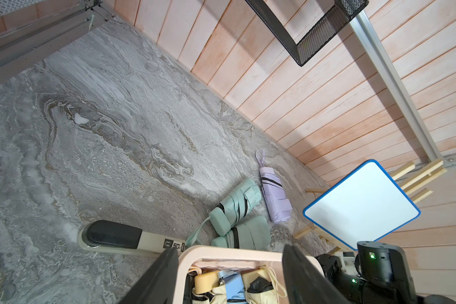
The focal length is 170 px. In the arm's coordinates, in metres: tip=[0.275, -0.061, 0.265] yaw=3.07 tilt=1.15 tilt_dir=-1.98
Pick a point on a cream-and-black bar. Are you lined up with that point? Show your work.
Cream-and-black bar: pixel (110, 235)
Spot straight below the gripper: (132, 266)
Error right in the image ≈ -0.046 m
Error up in the image ≈ 0.031 m
Image right, in the arm's axes = (cos(yaw), sin(yaw)) = (cos(3.07), sin(3.07)) = (-0.997, 0.072)
Image up, in the arm's axes = (-sin(yaw), cos(yaw)) = (-0.072, -0.997)
Move = error right × image right + error up × image up = -0.046 × (-0.997, 0.072) + 0.031 × (-0.072, -0.997) = (0.044, -0.034) m
Goal = tip + move = (0.275, -0.061) + (0.044, -0.034) = (0.319, -0.095) m
Distance to move = √(0.044² + (-0.034)²) = 0.056 m
Lined up (within 0.02 m)? 0.056 ≥ 0.02, so no
